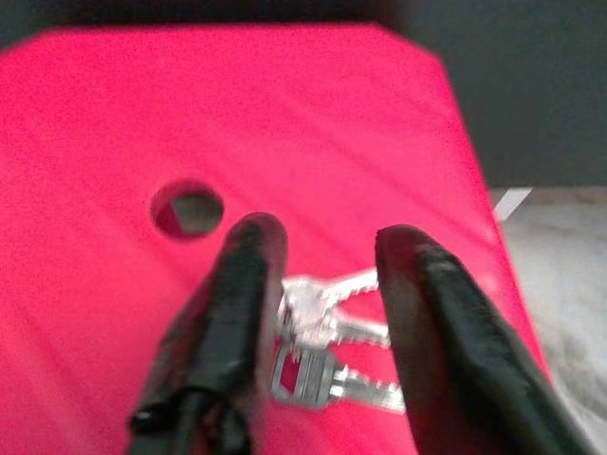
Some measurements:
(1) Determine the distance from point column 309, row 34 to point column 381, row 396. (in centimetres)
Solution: 19.1
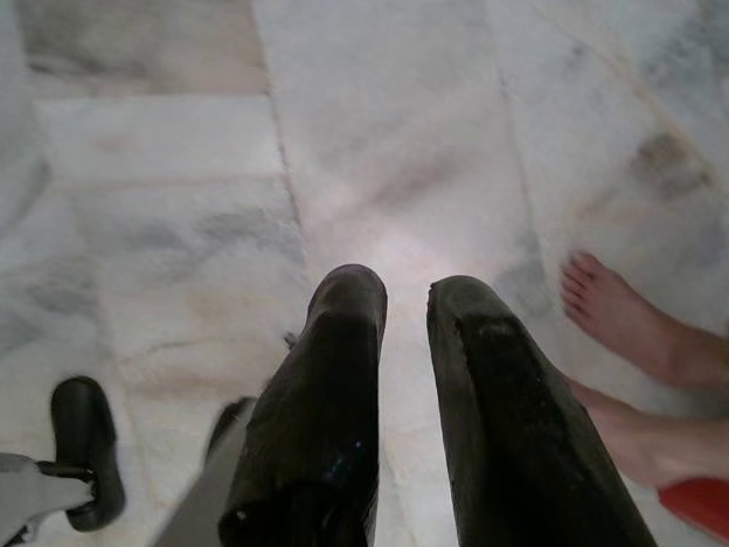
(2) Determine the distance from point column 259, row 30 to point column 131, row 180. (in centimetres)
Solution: 27.0
